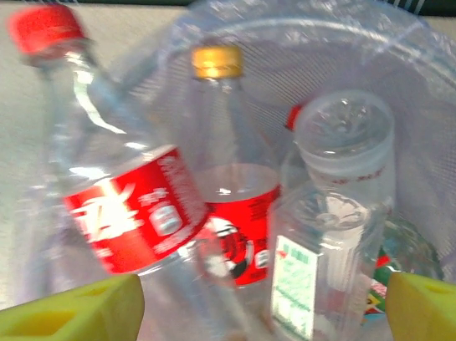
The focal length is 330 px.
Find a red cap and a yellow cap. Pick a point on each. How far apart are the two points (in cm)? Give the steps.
Red cap: pixel (38, 27), depth ~ 14.7 cm
Yellow cap: pixel (213, 61), depth ~ 19.6 cm
Gap across the image ~ 7.3 cm
Depth gap = 19.6 - 14.7 = 4.9 cm
Straight-line distance = sqrt(gap across the image**2 + depth gap**2) = sqrt(7.3**2 + 4.9**2) = 8.8 cm
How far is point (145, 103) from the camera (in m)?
0.201
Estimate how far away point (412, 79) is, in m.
0.193
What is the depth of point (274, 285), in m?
0.204
